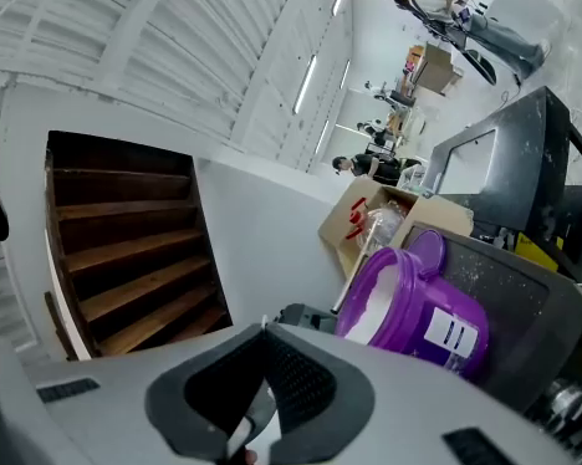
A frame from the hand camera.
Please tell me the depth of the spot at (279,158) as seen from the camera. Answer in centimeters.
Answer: ~389.4cm.
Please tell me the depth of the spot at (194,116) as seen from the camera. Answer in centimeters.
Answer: ~151.0cm.
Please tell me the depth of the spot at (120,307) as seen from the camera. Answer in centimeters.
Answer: ~79.4cm.
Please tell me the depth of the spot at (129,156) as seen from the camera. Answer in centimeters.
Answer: ~101.7cm.
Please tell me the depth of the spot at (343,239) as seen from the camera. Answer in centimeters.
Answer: ~135.0cm.
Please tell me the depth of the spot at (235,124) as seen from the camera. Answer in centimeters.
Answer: ~213.1cm.
